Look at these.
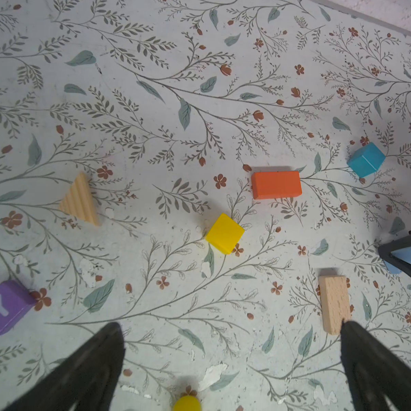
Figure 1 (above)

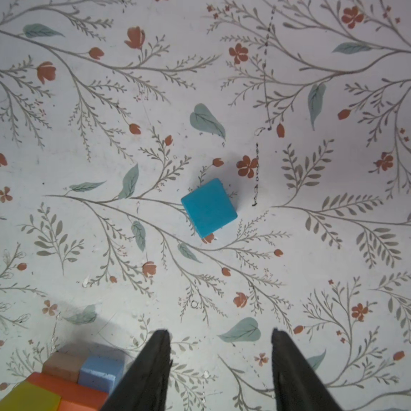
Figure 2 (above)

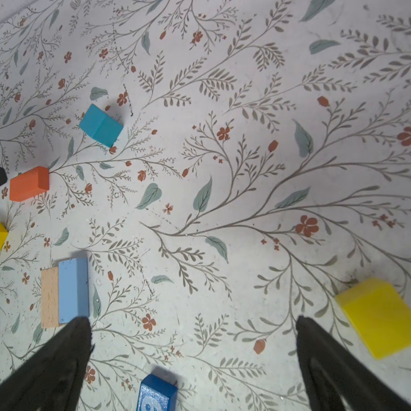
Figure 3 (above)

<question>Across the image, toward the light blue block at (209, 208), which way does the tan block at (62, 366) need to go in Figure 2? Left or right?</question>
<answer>right</answer>
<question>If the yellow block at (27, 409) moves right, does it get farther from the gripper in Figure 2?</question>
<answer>No.</answer>
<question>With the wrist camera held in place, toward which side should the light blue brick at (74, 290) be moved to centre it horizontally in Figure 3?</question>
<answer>right</answer>
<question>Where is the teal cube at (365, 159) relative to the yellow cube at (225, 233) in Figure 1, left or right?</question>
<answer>right</answer>
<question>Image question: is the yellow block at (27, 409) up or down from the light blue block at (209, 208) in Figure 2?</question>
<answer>down</answer>
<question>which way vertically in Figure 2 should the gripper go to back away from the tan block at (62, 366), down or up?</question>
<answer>up</answer>
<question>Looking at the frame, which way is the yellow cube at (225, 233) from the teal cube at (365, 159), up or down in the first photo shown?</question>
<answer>down</answer>
